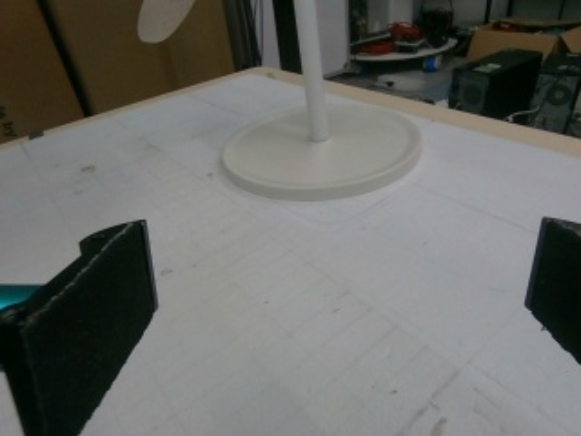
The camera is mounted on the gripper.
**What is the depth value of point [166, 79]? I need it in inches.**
approx. 56.9 inches

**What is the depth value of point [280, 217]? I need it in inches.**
approx. 12.8 inches

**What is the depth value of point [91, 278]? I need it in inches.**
approx. 2.8 inches

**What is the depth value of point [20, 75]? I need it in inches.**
approx. 46.9 inches

